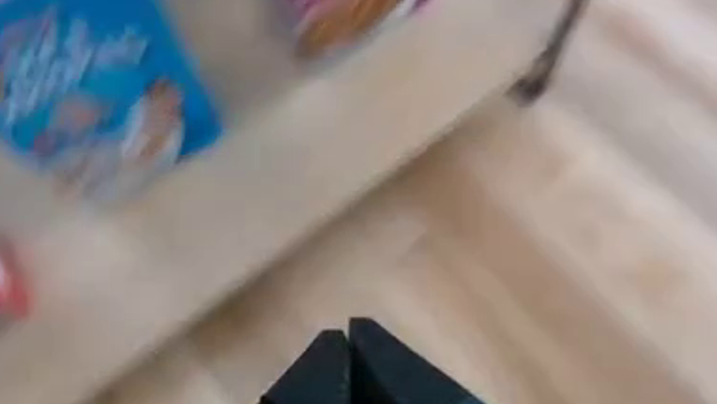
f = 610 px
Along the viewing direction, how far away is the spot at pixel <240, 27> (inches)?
12.1 inches
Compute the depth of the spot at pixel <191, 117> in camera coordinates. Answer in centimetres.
25.7 centimetres
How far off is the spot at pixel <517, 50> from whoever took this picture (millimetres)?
293 millimetres
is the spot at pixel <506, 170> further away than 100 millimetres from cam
yep
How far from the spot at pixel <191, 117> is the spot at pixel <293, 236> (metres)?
0.067 metres
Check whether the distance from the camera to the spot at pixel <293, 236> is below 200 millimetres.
nope
